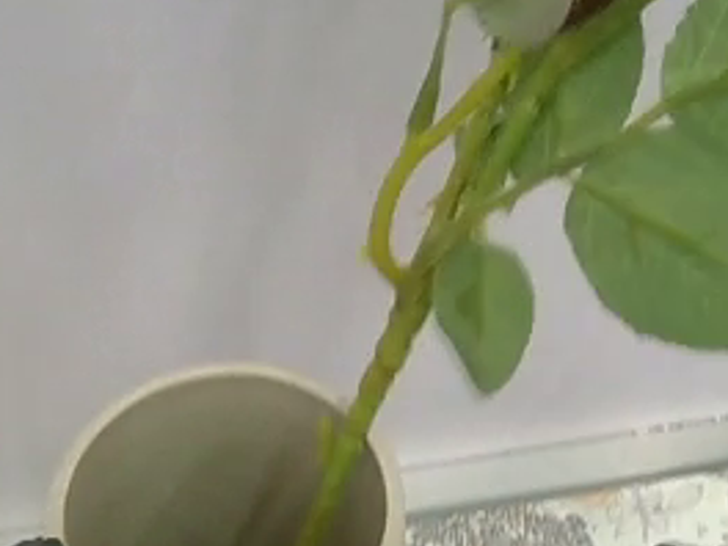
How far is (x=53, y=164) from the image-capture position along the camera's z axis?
0.302m

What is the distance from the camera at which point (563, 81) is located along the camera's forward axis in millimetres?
154

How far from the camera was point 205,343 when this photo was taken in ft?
1.235

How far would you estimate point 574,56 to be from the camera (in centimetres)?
15.2

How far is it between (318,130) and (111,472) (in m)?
0.130

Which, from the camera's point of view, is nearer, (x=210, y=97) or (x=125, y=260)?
(x=210, y=97)

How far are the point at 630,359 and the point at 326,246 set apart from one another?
0.527 ft

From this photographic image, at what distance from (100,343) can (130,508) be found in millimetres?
140

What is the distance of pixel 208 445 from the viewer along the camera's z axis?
0.239 m

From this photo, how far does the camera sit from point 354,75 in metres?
0.304

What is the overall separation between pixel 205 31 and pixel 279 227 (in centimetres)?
7.7

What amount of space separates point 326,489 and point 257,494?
0.109ft

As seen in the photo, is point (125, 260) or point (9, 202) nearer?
point (9, 202)

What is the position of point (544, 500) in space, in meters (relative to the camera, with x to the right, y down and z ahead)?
(0.079, 0.099, 0.463)

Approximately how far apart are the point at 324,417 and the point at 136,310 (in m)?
0.145

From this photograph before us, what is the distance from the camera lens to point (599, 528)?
0.455 meters

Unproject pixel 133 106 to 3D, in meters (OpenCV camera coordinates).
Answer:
(-0.061, -0.043, 0.294)

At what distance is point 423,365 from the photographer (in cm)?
41.7

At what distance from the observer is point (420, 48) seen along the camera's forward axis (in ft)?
0.991

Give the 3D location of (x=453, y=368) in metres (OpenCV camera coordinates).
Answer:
(0.035, 0.038, 0.423)
